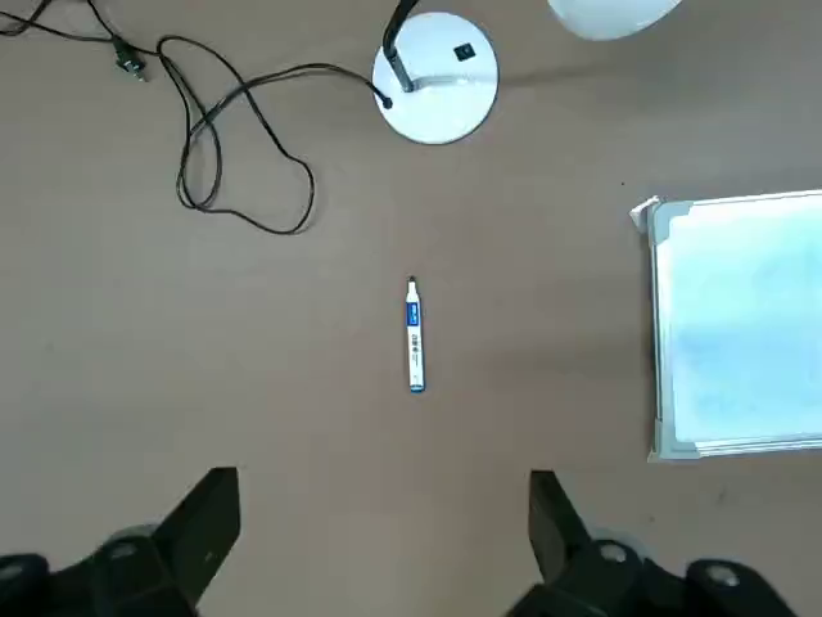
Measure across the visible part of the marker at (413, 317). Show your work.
True span ≈ 13.6 cm
Edge pixels: (411, 277), (418, 392)
Span in the image = √((418 - 411)² + (392 - 277)²) = 115 px
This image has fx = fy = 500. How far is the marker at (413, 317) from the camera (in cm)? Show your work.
Depth = focal length × true span / span in the image = 500 × 13.6 / 115 = 59.1 cm
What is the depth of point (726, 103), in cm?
54.7
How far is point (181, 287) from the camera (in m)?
0.603
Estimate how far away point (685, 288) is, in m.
0.560
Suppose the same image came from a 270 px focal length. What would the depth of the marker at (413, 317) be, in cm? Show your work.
Depth = focal length × true span / span in the image = 270 × 13.6 / 115 = 31.9 cm
